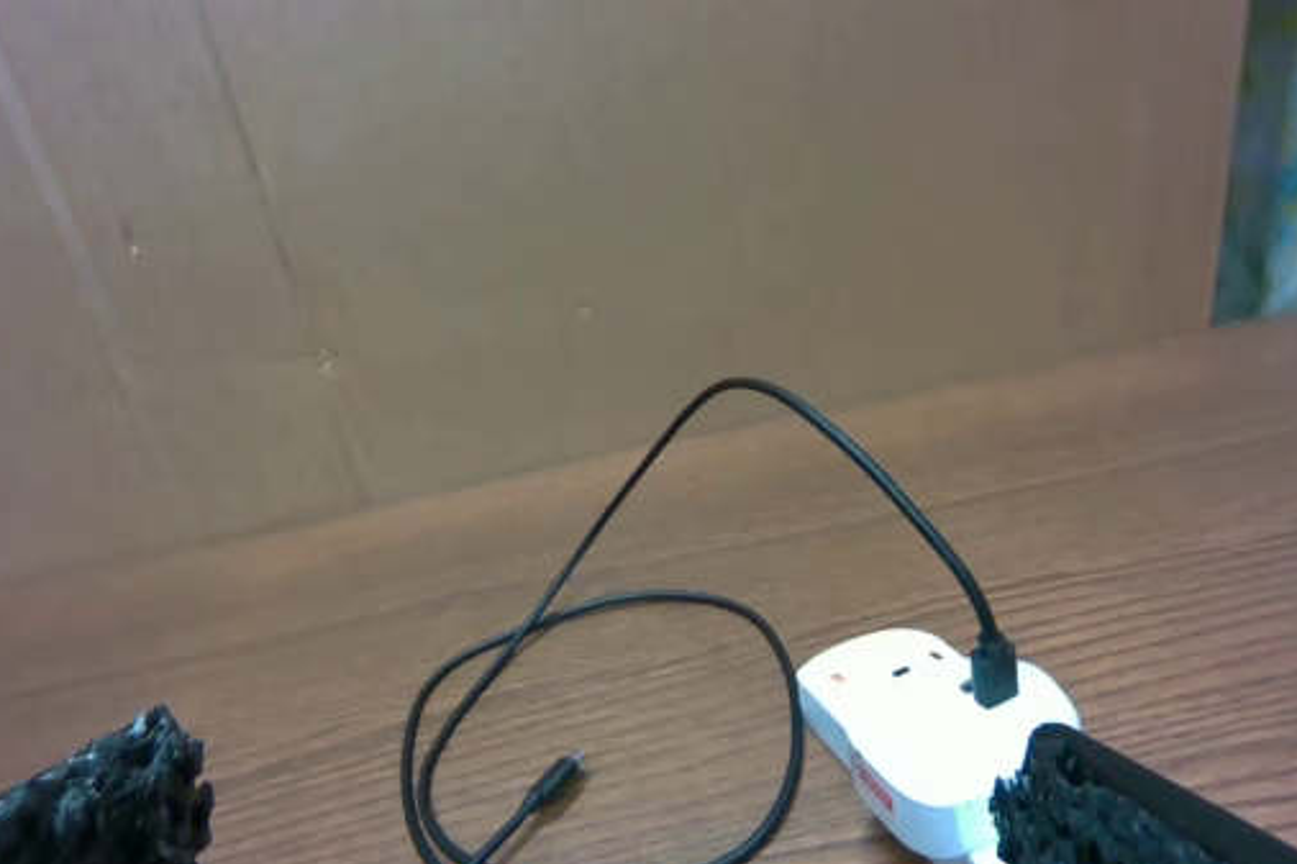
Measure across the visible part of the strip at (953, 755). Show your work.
Real size ≈ 7.1 cm
Opposite edges: (884, 825), (1040, 669)
Size in pixels = √((1040 − 884)² + (825 − 669)²) = 221 px
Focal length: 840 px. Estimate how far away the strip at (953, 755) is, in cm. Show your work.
Depth = focal length × real size ÷ size in pixels = 840 × 7.1 ÷ 221 = 27.0 cm
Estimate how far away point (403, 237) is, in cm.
57.6
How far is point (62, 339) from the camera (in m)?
0.59
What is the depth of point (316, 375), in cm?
60.9
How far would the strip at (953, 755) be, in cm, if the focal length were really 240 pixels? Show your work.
Depth = focal length × real size ÷ size in pixels = 240 × 7.1 ÷ 221 = 7.7 cm
